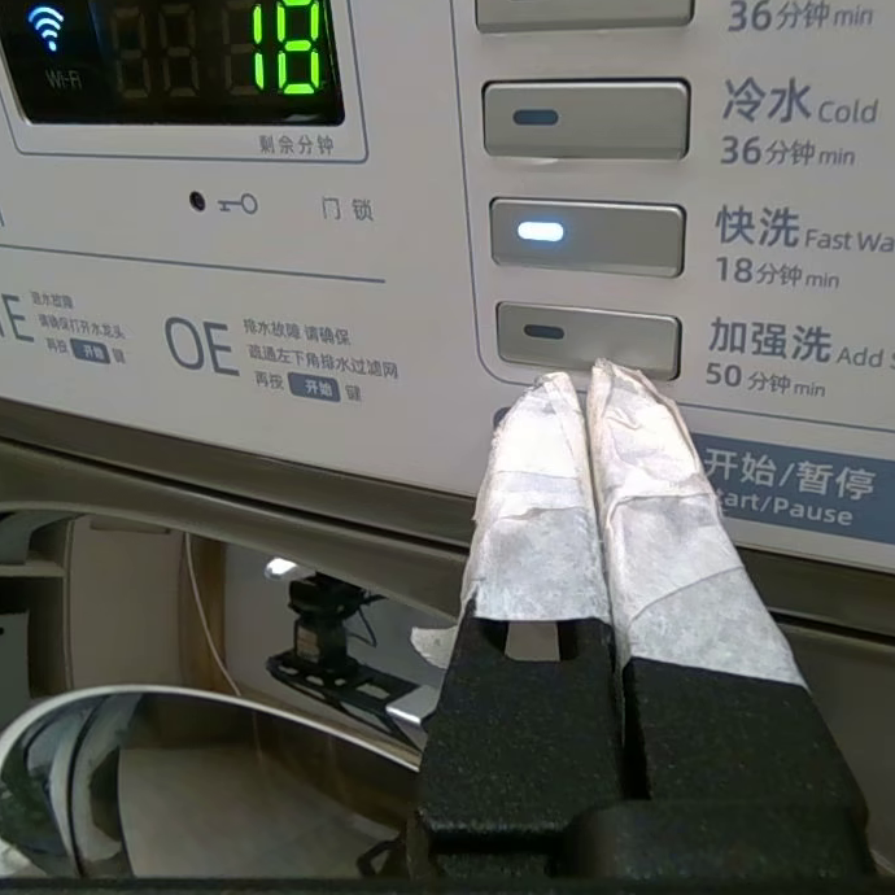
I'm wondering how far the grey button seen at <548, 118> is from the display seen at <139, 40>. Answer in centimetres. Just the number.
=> 7.8
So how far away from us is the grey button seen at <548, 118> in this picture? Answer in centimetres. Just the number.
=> 11.9
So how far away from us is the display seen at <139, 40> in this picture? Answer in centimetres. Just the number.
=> 14.4
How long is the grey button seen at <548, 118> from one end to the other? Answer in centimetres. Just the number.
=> 3.0
